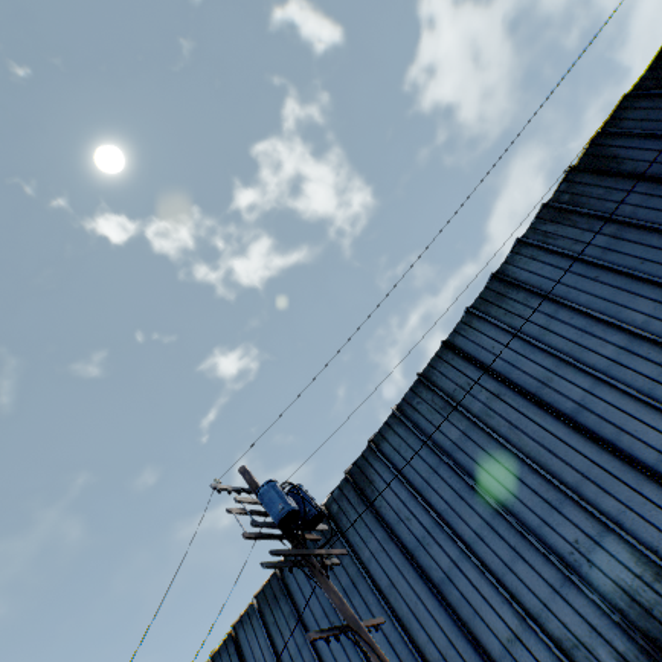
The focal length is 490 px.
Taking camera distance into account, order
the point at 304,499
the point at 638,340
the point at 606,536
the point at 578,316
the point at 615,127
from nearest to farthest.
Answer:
the point at 304,499
the point at 606,536
the point at 638,340
the point at 578,316
the point at 615,127

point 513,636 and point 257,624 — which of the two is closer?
point 513,636

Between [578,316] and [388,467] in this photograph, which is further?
[388,467]

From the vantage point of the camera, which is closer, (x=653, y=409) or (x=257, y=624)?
(x=653, y=409)

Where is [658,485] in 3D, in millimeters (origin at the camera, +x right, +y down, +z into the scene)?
(7279, 3449, 10817)

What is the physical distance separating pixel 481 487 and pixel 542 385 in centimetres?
335

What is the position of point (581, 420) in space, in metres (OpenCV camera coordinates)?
(6.48, 2.31, 12.58)

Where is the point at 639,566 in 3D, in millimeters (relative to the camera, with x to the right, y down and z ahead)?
(6620, 5052, 10383)

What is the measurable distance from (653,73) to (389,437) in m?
14.6

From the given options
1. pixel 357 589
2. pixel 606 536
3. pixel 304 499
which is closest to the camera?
pixel 304 499

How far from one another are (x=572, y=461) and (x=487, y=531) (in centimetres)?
290

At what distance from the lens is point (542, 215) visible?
16445 mm

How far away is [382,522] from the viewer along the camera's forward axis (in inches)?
599

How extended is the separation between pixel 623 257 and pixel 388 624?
12319 millimetres

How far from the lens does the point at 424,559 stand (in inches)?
544

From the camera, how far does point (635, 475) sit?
1121 centimetres

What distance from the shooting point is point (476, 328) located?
1622 cm

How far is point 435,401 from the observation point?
1604 cm

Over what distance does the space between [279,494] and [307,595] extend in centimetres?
896

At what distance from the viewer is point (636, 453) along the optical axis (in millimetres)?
11390

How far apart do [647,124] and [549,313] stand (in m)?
6.71

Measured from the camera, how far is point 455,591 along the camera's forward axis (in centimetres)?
1282

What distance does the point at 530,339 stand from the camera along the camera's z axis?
14.5 m
